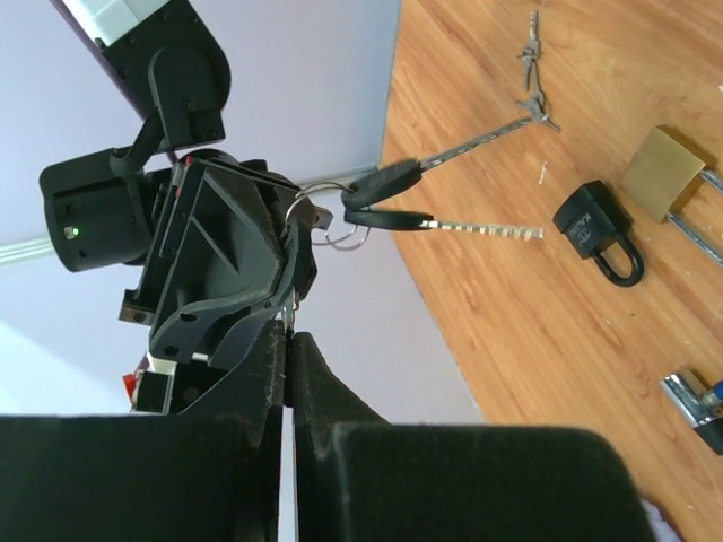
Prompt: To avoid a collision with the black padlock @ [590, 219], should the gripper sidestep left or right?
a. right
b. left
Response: b

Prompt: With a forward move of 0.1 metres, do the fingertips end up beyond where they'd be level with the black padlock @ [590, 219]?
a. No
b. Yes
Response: a

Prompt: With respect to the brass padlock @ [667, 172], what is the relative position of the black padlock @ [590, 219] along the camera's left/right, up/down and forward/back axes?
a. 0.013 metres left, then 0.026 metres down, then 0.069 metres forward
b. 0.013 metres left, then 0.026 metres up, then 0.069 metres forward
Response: a

